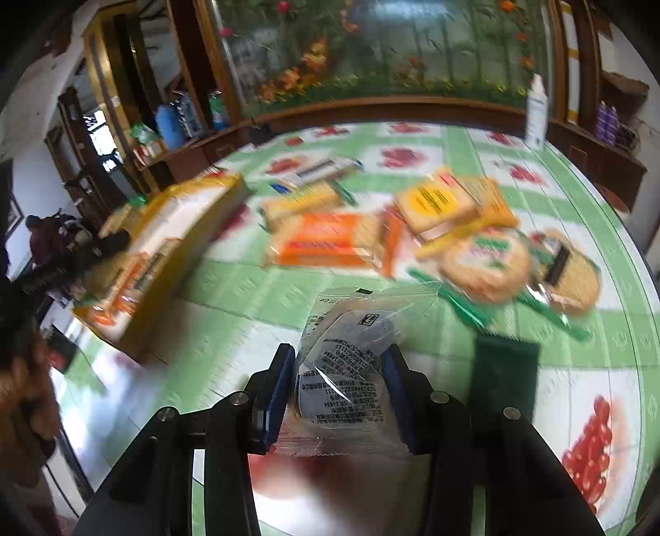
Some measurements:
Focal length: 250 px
Of the surface at (273, 124) and the surface at (414, 476), is the latter farther from the camera? Reply YES or NO.
NO
Of the surface at (339, 206) and the surface at (423, 329), which has the smaller depth?
the surface at (423, 329)
How far from the camera would you say the surface at (398, 113) is?
97.8 cm
Which is closer to the camera if you compare the surface at (326, 330) and the surface at (358, 217)?
the surface at (326, 330)
What's the as-the-crow-flies distance from the surface at (358, 217) to the surface at (398, 113)?
109.4 cm
In three-dimensional space, how far apart are the surface at (414, 476) and the surface at (273, 124)?
150.8 cm
